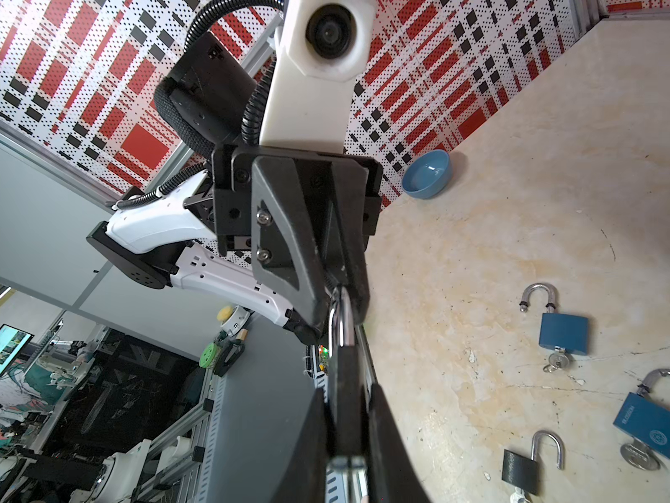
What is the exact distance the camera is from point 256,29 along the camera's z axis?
1.749 feet

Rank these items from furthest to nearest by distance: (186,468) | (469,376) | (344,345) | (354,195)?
(186,468)
(469,376)
(354,195)
(344,345)

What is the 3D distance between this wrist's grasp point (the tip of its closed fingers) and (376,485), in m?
0.038

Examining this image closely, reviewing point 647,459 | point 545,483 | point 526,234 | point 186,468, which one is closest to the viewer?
point 647,459

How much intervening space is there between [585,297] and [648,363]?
0.271 ft

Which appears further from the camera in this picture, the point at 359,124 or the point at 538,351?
the point at 359,124

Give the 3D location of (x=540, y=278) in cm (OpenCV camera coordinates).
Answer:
(28.5, 3.5, 38.5)

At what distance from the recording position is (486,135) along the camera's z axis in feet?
1.991

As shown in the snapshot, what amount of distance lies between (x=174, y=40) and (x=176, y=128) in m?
0.457

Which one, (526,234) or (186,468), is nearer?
(526,234)

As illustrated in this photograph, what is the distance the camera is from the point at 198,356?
105.7 cm

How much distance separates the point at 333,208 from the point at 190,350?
1.095 meters

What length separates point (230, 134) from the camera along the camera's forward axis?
0.204 m

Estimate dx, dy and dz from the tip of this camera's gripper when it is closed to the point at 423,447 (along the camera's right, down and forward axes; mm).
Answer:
(117, 197, 284)

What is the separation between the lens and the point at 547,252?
1.292 feet

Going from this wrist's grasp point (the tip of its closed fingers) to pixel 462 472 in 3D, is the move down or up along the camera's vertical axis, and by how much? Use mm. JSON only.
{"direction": "down", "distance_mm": 197}

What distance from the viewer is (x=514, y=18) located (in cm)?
58.5

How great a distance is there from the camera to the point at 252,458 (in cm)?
58.3

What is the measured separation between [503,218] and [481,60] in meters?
0.383

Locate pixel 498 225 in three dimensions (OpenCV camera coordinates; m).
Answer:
(0.279, -0.042, 0.470)

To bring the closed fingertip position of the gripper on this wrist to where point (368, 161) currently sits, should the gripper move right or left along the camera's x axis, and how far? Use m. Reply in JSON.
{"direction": "right", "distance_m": 0.021}

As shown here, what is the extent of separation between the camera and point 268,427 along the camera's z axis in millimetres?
597

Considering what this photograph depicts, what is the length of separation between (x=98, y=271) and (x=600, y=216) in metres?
1.113

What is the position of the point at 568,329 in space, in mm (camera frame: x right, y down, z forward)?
(270, 85, 321)

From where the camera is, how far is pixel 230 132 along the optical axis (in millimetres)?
204

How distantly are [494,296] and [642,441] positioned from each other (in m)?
0.198

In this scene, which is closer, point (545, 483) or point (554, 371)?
point (545, 483)
